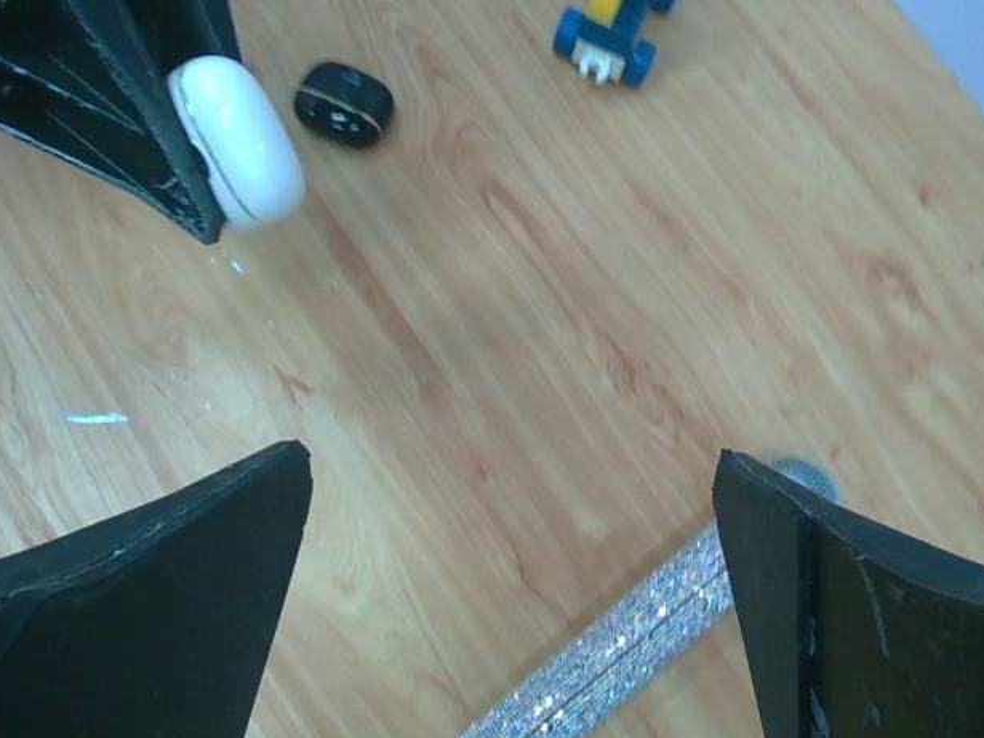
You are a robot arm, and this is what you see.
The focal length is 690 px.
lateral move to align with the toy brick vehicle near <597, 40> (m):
right 0.041
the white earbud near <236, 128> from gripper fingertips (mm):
143
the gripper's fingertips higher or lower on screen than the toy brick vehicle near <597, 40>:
lower
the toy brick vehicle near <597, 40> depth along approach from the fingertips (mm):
338
